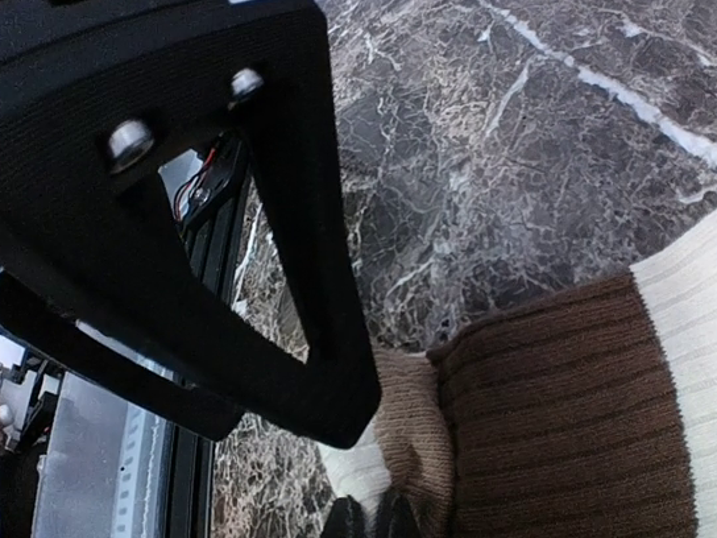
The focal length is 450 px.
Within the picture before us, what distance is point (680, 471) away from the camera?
0.203 ft

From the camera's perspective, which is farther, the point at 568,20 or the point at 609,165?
the point at 568,20

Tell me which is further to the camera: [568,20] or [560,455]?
[568,20]

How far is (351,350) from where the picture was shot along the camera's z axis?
8.3 cm

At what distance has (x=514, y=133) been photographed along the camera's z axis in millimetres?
137

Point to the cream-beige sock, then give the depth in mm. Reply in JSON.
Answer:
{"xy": [579, 433], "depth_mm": 80}

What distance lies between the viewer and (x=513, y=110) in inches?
5.59

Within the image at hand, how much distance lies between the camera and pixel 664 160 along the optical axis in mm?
94

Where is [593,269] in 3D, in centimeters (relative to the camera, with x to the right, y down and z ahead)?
(5.6, 0.0, 9.8)

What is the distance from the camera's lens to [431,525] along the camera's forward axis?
8.7 centimetres

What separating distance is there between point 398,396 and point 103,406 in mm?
334

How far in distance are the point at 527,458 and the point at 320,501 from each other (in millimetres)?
71

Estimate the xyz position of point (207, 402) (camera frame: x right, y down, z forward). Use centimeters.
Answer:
(-4.0, 3.5, 11.2)

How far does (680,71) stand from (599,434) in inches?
4.03

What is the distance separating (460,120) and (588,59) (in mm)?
53

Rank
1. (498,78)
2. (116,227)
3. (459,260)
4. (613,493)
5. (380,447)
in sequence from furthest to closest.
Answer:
(498,78) > (459,260) > (380,447) > (613,493) > (116,227)

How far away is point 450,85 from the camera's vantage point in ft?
0.57

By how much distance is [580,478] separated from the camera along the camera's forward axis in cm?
7.5
